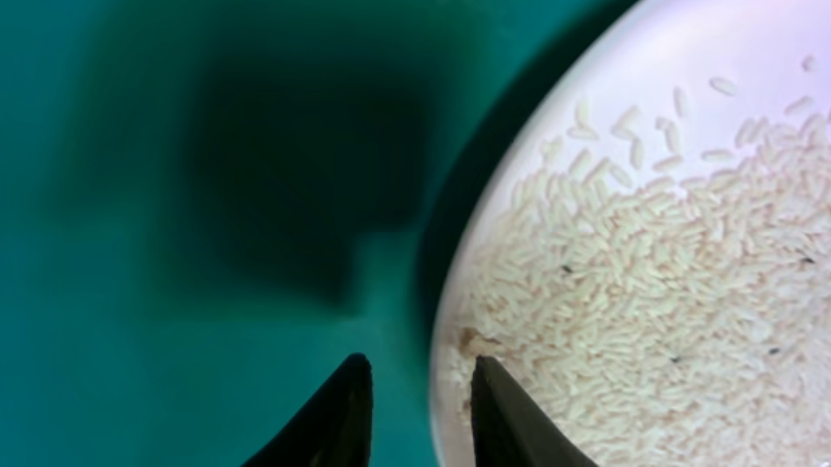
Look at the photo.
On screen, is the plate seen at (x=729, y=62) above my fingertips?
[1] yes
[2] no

1

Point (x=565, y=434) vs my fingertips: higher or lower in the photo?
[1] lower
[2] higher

1

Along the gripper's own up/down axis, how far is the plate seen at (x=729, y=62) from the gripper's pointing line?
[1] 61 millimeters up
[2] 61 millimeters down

1

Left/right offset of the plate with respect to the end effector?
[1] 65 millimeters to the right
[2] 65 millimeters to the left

1

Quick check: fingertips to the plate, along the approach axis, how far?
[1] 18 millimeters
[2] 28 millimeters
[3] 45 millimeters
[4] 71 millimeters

2

